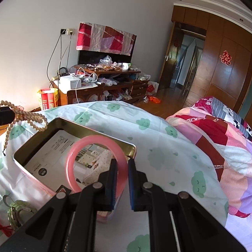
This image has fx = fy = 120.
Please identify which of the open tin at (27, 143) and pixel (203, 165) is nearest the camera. open tin at (27, 143)
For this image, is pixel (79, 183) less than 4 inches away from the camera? no
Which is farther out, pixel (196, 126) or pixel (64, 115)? pixel (196, 126)
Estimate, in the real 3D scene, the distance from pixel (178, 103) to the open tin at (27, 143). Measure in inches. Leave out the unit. 120.8
